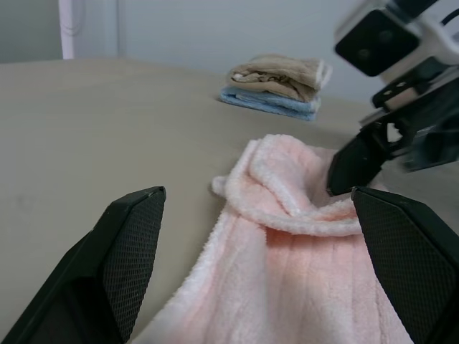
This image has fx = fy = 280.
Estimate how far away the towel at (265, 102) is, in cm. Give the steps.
True size ≈ 16.0 cm
Edges: (220, 97), (318, 109)
Size in pixels = √((318 − 220)² + (109 − 97)²) = 99 px
Depth = focal length × true size ÷ size in pixels = 280 × 16.0 ÷ 99 = 45.3 cm
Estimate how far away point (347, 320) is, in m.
0.12
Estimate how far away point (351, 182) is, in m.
0.19
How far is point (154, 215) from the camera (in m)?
0.09
